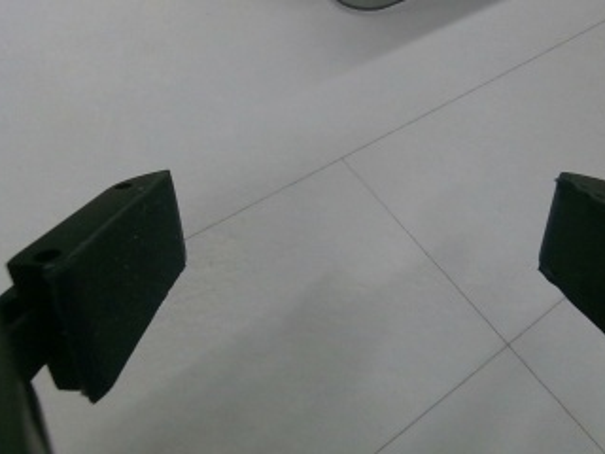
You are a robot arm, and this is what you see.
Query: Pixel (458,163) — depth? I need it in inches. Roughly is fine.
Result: Approximately 7 inches
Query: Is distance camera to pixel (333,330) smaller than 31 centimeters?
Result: Yes
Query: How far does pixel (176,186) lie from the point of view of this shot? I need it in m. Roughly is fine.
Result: Approximately 0.16 meters
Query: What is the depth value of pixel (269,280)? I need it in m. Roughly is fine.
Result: Approximately 0.14 meters
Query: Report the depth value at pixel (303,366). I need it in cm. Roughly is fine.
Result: Approximately 13 centimeters
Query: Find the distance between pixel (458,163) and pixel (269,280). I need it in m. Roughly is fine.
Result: Approximately 0.09 meters
